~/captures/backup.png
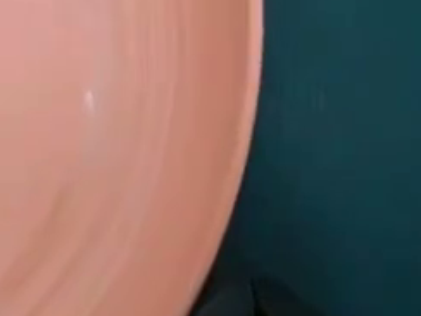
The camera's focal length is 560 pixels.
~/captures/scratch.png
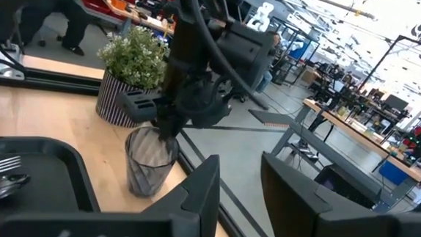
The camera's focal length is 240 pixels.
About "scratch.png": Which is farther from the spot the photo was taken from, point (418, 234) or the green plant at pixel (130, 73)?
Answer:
The green plant at pixel (130, 73)
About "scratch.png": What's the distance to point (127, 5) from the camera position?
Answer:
2556 mm
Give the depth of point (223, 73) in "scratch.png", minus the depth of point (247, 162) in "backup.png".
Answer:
168 mm
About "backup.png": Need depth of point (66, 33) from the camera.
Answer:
140 mm
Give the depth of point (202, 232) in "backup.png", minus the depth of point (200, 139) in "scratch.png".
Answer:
-2558 mm
